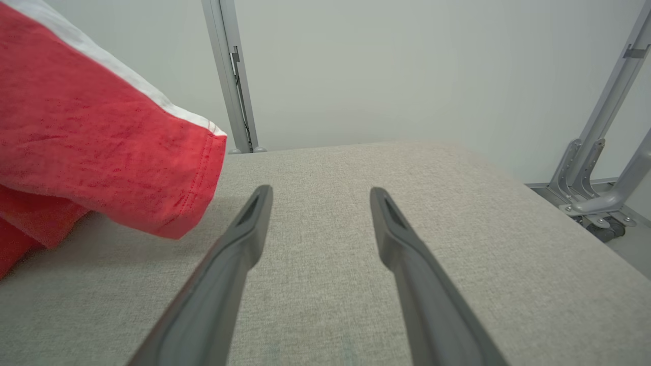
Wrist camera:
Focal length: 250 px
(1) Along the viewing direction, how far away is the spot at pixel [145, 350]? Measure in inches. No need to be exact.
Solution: Roughly 2 in from the viewpoint.
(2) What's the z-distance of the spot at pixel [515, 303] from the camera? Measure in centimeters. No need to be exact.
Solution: The camera is 17 cm from the spot at pixel [515, 303].
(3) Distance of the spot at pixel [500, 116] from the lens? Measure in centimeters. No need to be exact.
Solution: Estimated at 71 cm.
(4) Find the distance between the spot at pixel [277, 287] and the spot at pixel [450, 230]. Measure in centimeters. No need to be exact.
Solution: Close to 17 cm.
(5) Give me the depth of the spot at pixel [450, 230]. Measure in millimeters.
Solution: The spot at pixel [450, 230] sits about 236 mm away.
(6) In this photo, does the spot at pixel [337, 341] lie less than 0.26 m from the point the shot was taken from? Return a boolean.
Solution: True
